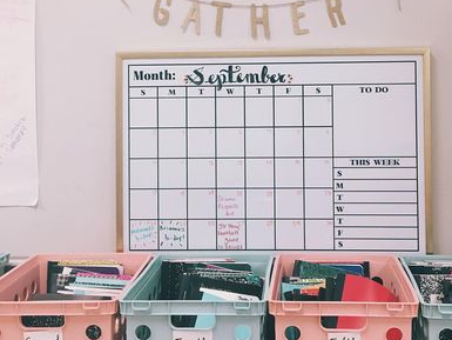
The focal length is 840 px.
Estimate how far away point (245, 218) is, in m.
2.396
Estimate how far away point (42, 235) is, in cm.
245.3
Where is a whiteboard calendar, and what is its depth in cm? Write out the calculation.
Location: (272, 151)
Edges: (120, 153), (425, 148)
Size in the image = √((425 - 120)² + (153 - 148)²) = 305 px
Real size ≈ 86.9 cm
Distance = focal length · real size / size in the image = 840 · 86.9 / 305 = 239.3 cm
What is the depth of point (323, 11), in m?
2.397
